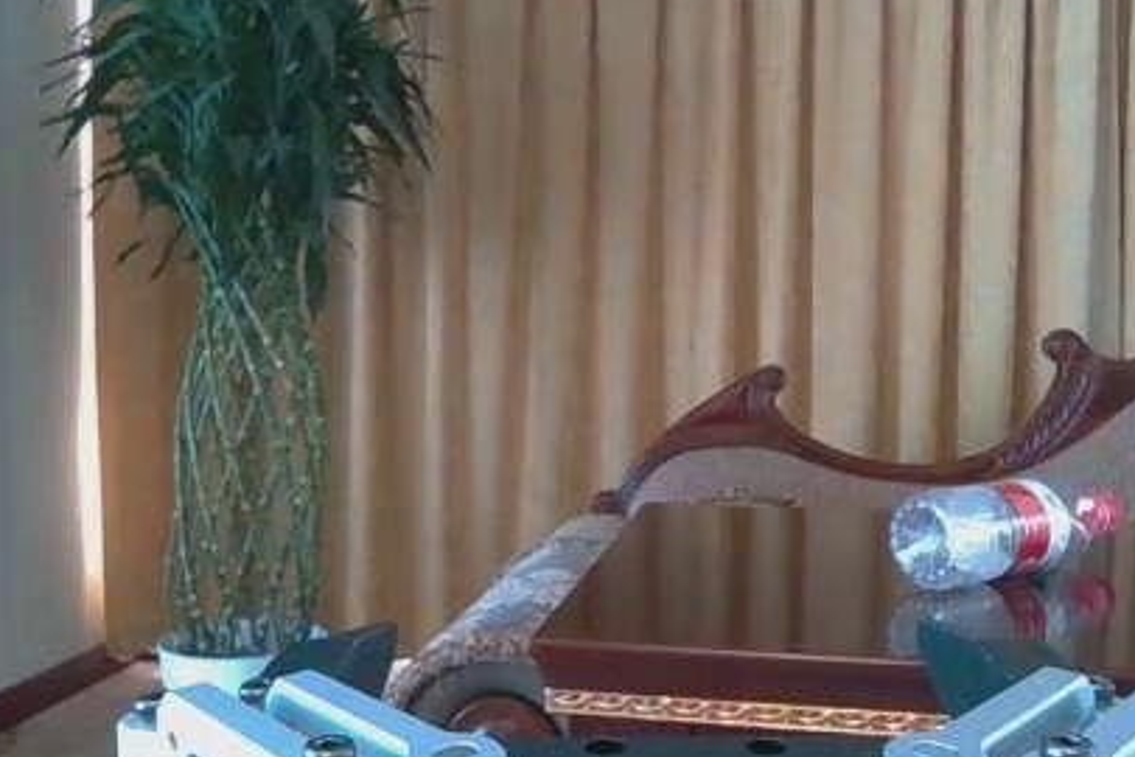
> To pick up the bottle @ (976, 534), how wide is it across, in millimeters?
62 mm
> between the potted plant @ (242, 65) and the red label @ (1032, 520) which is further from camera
the potted plant
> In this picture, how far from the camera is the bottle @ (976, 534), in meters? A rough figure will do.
0.70 m
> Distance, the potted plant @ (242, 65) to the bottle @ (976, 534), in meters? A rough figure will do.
1.75 m
